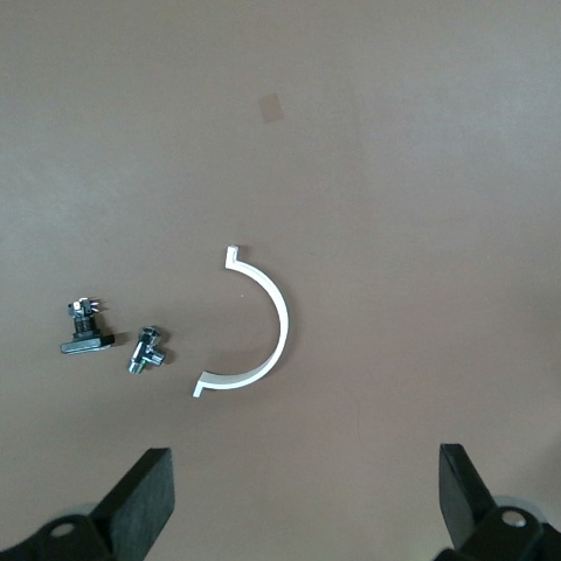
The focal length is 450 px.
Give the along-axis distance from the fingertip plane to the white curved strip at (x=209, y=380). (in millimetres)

The gripper's remaining advance to be level with the white curved strip at (x=209, y=380) is 395 millimetres.

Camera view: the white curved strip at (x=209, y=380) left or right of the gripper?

Aligning the TCP with the white curved strip at (x=209, y=380) requires a shift to the left.

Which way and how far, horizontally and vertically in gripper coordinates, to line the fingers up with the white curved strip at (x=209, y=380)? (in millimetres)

In the tool frame, pointing the fingers straight at the white curved strip at (x=209, y=380) calls for a shift of 149 millimetres to the left and 91 millimetres down.

